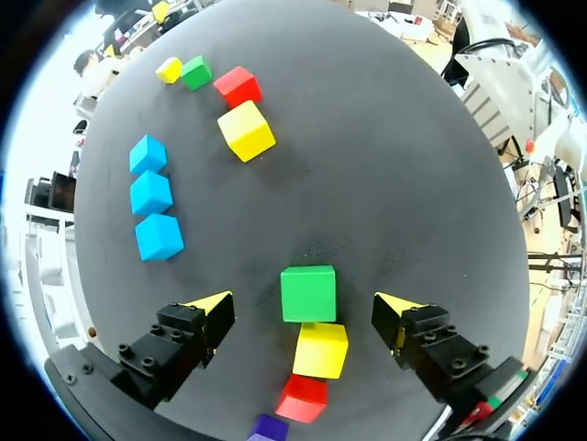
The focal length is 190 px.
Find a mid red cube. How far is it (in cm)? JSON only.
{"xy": [238, 84], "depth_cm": 12.2}
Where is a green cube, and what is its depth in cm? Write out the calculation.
Pixel: (307, 292)
Edge pixels: (281, 294), (336, 294)
Apparent size = 336 − 281 = 55 px
Real size ≈ 3.1 cm
Distance = focal length × real size ÷ apparent size = 190 × 3.1 ÷ 55 = 10.7 cm
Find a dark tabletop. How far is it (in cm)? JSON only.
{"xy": [414, 183], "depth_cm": 13.0}
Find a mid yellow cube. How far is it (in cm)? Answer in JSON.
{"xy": [245, 130], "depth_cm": 11.6}
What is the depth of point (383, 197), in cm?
13.1
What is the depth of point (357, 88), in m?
0.14
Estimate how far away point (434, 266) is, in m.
0.12
